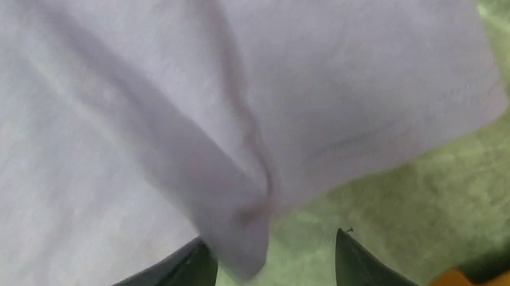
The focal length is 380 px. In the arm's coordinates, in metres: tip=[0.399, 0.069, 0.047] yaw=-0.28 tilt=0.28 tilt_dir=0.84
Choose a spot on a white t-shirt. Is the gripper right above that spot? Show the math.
White t-shirt: pixel (152, 99)
Spot straight below the gripper: (269, 198)
Error right in the picture ≈ -0.041 m
Error up in the picture ≈ 0.050 m
Picture right, in the arm's axes = (cos(yaw), sin(yaw)) = (cos(-0.28), sin(-0.28)) = (0.961, -0.276)
Picture up, in the arm's axes = (-sin(yaw), cos(yaw)) = (0.276, 0.961)
Move = error right × picture right + error up × picture up = -0.041 × (0.961, -0.276) + 0.050 × (0.276, 0.961) = (-0.026, 0.059) m
New position = tip + move = (0.399, 0.069) + (-0.026, 0.059) = (0.373, 0.128) m
Distance to move = √((-0.026)² + 0.059²) = 0.064 m
Lined up (within 0.02 m)? 0.064 ≥ 0.02, so no
